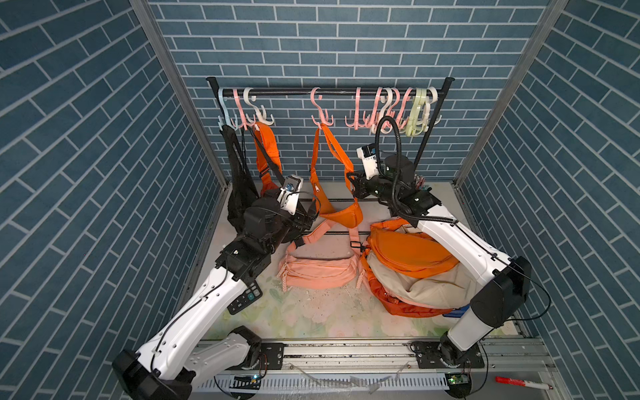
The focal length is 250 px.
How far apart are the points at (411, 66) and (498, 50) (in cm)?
28.5
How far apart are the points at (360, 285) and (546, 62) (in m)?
0.94
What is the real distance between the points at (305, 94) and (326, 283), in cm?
61.4
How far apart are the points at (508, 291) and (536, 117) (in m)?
0.68
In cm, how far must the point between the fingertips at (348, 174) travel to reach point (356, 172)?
5.9
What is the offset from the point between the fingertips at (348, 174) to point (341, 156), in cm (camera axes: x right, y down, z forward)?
-2.1, -4.8, -3.3
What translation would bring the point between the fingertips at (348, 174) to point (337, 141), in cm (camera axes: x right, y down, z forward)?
-3.5, -9.2, -3.5
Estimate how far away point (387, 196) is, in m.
0.64
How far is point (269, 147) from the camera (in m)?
0.76
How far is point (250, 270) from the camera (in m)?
0.48
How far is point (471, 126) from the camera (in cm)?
103.6
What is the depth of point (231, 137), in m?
0.71
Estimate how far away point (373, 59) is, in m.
0.83
